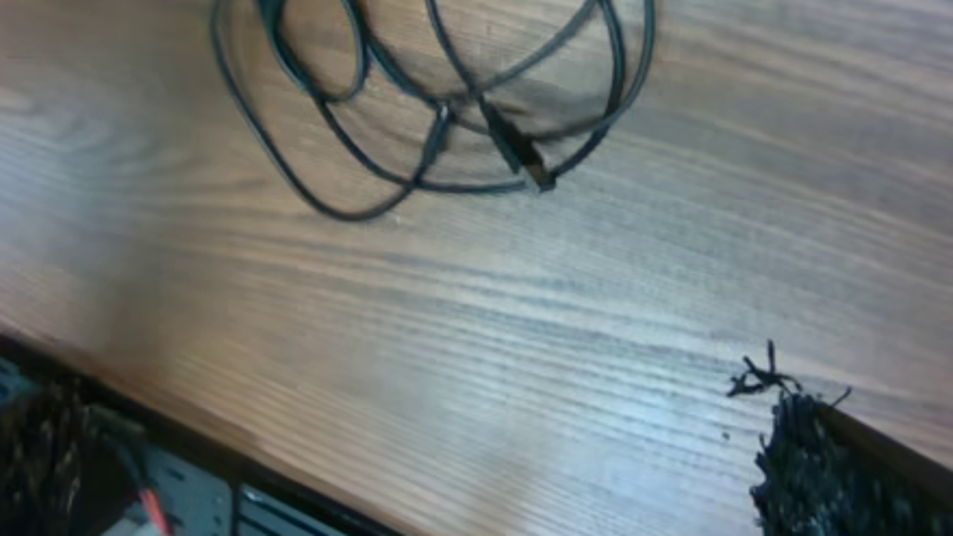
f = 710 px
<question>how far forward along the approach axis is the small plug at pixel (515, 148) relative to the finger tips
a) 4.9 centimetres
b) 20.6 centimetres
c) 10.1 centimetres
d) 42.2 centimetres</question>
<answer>b)</answer>
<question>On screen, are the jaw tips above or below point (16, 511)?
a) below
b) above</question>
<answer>b)</answer>
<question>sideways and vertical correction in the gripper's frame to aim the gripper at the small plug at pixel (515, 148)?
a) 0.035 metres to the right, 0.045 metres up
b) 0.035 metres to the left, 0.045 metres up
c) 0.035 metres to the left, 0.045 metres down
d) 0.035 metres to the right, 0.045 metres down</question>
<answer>d)</answer>
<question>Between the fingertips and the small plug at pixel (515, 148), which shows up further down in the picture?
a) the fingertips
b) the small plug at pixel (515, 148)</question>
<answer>a)</answer>
